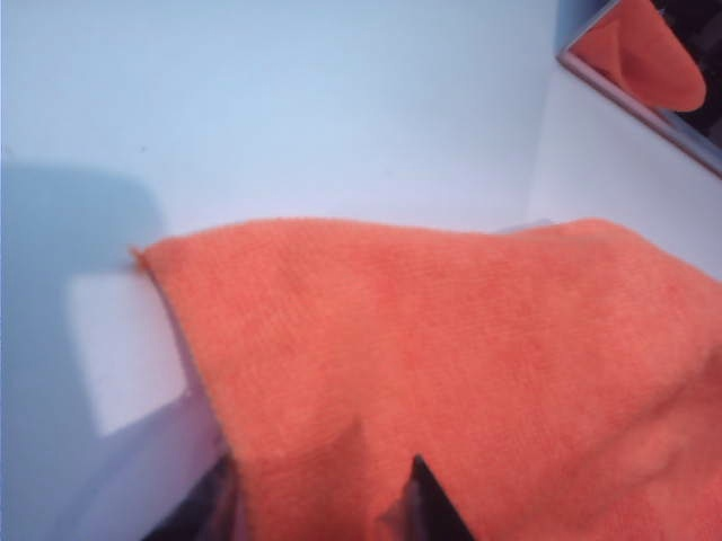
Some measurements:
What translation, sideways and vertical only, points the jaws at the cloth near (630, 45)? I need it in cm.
11.7 to the right, then 5.8 up

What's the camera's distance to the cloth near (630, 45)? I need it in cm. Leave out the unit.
21.6

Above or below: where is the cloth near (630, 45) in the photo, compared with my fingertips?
above

